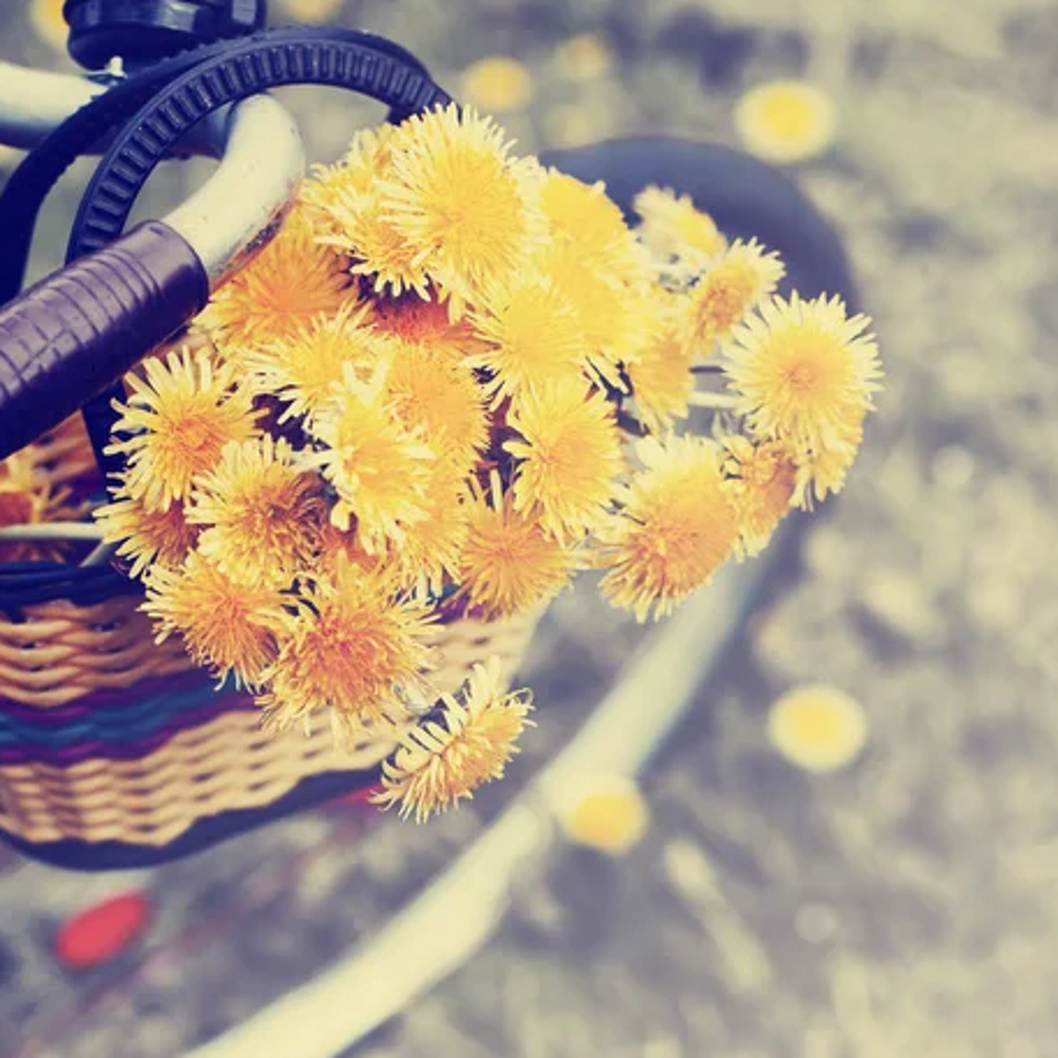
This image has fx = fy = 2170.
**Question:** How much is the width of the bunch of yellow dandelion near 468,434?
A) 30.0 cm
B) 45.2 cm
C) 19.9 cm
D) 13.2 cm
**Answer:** C)

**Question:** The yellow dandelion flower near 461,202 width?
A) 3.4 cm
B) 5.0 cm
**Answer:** B)

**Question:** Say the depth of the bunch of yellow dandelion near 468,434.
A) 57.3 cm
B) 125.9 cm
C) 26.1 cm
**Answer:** A)

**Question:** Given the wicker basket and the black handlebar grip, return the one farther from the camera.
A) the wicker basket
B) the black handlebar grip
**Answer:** A)

